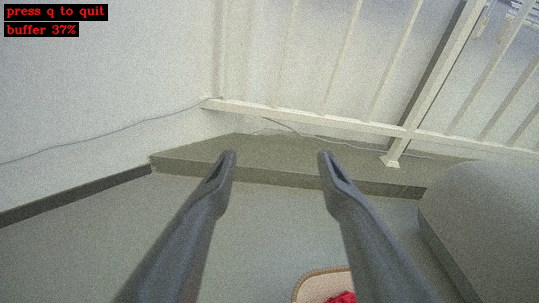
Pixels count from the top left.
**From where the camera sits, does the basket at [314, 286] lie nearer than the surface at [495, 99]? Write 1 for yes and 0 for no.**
1

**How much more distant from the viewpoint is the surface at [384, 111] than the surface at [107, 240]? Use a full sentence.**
The surface at [384, 111] is farther from the camera than the surface at [107, 240] by 49.3 cm.

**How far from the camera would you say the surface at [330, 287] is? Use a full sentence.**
The surface at [330, 287] has a depth from the camera of 44.1 cm.

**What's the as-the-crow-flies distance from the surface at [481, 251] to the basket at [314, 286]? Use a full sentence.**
A string stretched from the surface at [481, 251] to the basket at [314, 286] would measure 41.7 cm.

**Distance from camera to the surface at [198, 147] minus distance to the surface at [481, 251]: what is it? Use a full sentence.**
With the surface at [481, 251] set to zero depth, the surface at [198, 147] sits at 35.6 cm.

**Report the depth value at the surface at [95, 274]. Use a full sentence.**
Measured from the camera, the surface at [95, 274] is 45.3 cm away.

